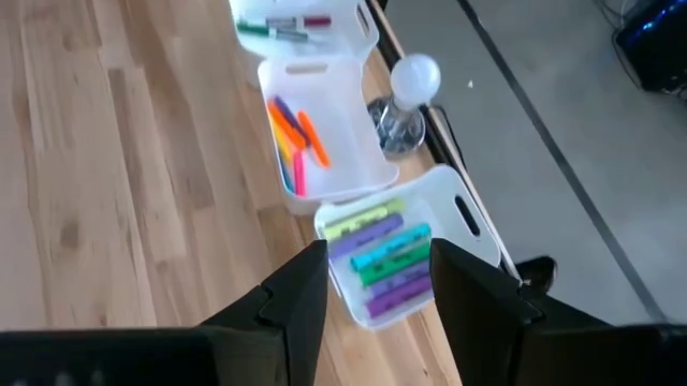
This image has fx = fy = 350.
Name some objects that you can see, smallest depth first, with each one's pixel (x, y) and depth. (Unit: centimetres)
- purple marker: [382, 303]; 39.6 cm
- purple marker: [398, 280]; 42.1 cm
- green marker: [392, 265]; 42.6 cm
- purple marker: [346, 245]; 42.7 cm
- yellow marker: [338, 229]; 43.1 cm
- teal marker: [405, 239]; 44.5 cm
- orange marker: [298, 163]; 46.2 cm
- white plastic bin: [429, 198]; 46.6 cm
- yellow marker: [283, 146]; 47.0 cm
- orange marker: [295, 137]; 47.9 cm
- orange marker: [304, 121]; 49.1 cm
- purple marker: [282, 107]; 49.3 cm
- white plastic bin: [327, 89]; 50.7 cm
- lime green marker: [243, 27]; 53.2 cm
- white plastic bin: [353, 32]; 54.8 cm
- black electronic device: [653, 38]; 217.4 cm

